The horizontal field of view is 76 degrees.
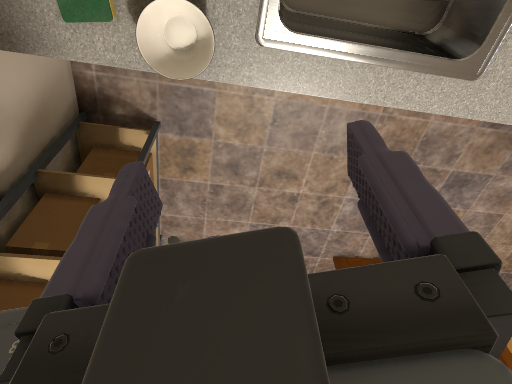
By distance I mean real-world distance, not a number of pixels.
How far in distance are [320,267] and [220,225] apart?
0.90 meters

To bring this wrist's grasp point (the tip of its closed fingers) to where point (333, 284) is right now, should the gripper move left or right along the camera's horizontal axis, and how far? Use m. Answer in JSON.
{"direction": "right", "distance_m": 0.021}

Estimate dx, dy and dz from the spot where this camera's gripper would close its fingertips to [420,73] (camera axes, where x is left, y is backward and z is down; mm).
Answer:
(-383, -594, -261)

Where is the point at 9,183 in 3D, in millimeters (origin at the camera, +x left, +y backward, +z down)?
(903, -1193, -31)

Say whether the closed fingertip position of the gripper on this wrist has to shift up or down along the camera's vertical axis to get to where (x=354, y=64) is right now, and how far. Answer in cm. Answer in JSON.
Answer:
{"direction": "up", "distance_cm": 27.4}

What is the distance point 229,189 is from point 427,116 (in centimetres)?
122.3

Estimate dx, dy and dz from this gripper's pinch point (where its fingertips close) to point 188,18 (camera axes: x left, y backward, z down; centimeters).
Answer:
(13.1, -49.4, -33.5)

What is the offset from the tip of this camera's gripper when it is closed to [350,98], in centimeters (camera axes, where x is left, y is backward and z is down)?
(-23.0, -62.3, -21.2)

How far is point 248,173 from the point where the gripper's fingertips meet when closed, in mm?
1848

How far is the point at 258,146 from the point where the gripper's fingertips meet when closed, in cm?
175.0

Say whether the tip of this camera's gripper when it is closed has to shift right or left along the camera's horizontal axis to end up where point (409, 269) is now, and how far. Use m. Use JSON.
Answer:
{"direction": "right", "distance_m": 0.037}

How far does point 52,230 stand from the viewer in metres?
1.20

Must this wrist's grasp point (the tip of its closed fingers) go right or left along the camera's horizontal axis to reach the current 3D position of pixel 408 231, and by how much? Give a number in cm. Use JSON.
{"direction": "right", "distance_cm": 4.7}

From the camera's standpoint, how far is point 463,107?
808 millimetres

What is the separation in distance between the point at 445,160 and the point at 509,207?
72.3cm

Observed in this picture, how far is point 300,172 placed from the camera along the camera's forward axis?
2.01 m

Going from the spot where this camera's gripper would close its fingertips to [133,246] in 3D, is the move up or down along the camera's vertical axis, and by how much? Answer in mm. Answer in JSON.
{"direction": "down", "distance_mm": 34}

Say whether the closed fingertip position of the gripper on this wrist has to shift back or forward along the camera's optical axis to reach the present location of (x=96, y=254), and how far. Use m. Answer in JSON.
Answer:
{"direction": "back", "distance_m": 0.051}

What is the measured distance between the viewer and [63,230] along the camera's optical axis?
121.0cm

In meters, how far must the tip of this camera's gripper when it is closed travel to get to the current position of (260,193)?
1.94
